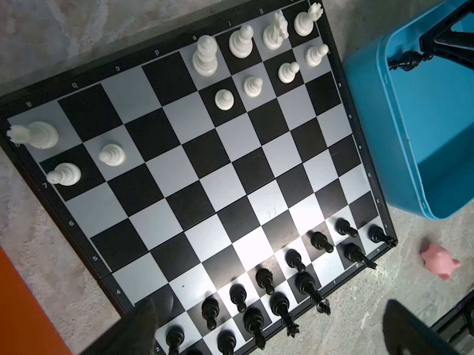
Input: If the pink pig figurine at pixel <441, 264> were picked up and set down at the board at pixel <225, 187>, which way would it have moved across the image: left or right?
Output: left
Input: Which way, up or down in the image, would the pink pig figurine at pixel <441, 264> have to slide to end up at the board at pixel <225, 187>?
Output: up
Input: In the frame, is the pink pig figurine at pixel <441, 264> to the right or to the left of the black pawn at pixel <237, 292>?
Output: right
